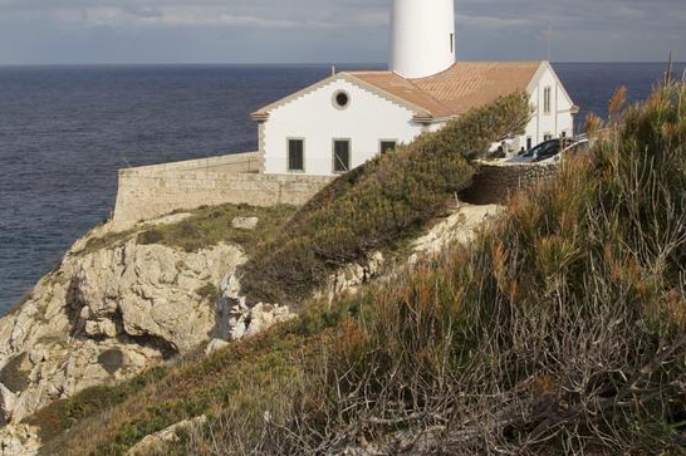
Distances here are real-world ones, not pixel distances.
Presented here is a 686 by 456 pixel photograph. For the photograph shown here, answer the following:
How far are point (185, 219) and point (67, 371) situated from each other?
23.1 ft

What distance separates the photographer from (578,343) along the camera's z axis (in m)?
8.06

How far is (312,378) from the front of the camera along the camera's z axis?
9.55 metres

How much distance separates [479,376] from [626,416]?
1.21 m

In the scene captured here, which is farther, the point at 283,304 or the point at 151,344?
the point at 151,344

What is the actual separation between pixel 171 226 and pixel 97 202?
1176 inches

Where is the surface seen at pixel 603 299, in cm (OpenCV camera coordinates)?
(206, 56, 813)

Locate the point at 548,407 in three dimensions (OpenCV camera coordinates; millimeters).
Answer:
(1621, 1416, 8167)

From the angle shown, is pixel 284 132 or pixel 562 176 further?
pixel 284 132

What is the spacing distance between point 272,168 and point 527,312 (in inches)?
1102

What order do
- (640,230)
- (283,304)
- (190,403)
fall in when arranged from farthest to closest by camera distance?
(283,304) > (190,403) > (640,230)

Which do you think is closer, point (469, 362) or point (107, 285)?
point (469, 362)

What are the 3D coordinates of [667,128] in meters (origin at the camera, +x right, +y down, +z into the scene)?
(2.95, -0.91, 9.30)

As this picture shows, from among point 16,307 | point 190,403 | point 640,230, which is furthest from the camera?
point 16,307

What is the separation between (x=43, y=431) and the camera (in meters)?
18.0

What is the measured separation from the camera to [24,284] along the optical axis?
142 feet

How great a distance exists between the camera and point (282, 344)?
50.9 feet

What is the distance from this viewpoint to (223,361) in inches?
654

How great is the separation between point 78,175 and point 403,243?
179 ft

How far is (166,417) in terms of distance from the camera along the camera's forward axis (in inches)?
553

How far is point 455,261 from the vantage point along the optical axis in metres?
9.83

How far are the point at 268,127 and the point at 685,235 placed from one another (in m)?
28.0

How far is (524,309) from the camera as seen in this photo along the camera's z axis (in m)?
8.50
